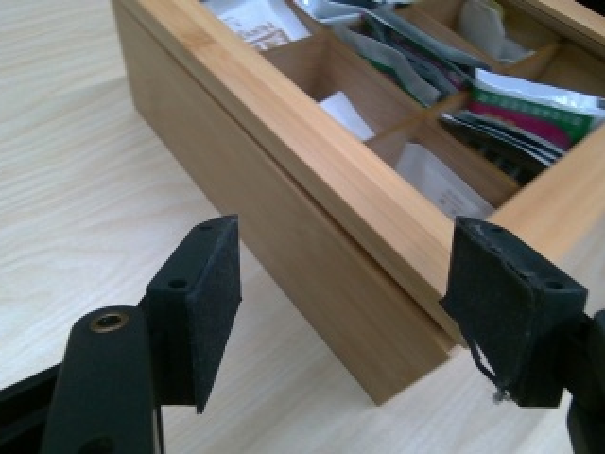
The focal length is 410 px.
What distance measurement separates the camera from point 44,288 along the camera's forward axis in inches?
7.56

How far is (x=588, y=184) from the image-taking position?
0.149 m

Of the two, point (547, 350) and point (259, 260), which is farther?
point (259, 260)

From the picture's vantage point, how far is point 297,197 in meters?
0.151

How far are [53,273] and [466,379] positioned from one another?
0.204 meters

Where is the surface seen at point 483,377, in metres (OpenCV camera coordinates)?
(0.088, 0.073, 0.197)

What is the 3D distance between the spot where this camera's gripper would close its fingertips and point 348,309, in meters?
0.054

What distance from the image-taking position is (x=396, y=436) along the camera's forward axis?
0.177 m

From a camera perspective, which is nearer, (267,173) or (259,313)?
(267,173)

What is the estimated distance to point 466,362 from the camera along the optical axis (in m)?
0.200

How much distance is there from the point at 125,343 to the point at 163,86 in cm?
17.4

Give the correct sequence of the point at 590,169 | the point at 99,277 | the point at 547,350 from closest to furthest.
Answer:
the point at 547,350, the point at 590,169, the point at 99,277

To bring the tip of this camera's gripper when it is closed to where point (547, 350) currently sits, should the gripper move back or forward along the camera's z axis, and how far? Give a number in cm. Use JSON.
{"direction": "back", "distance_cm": 4.4}

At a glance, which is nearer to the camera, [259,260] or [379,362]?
[379,362]

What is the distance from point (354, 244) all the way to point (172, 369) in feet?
0.261

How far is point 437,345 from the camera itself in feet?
0.412

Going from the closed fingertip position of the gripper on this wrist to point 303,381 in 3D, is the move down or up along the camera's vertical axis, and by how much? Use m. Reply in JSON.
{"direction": "down", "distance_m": 0.062}

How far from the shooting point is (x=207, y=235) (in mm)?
92

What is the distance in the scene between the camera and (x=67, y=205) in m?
0.218

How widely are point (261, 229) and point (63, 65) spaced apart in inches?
7.91

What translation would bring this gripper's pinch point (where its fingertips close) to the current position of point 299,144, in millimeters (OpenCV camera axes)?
(-13, -36, 28)

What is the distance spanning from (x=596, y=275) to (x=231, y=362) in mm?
219

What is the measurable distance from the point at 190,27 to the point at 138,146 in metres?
0.096

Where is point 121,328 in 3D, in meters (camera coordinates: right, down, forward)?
(-0.029, 0.016, 0.067)

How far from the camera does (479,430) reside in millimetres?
183

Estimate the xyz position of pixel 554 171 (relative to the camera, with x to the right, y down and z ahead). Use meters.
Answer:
(0.094, -0.021, 0.150)

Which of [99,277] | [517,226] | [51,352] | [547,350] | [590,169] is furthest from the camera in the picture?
[99,277]
